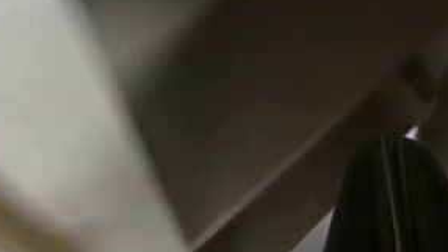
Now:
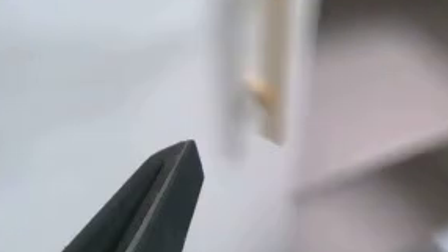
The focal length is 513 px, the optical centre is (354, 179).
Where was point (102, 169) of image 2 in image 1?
out of view
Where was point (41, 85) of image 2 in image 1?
out of view
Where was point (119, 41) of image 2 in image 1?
out of view
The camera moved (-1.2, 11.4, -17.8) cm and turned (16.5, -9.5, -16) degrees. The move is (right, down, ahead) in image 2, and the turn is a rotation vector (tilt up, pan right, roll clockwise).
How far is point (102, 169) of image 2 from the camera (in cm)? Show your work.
Same point in image 1: out of view, so can't triangulate
Estimated depth ≈ 37.0 cm
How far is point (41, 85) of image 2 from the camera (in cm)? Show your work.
Same point in image 1: out of view, so can't triangulate
Estimated depth ≈ 29.5 cm
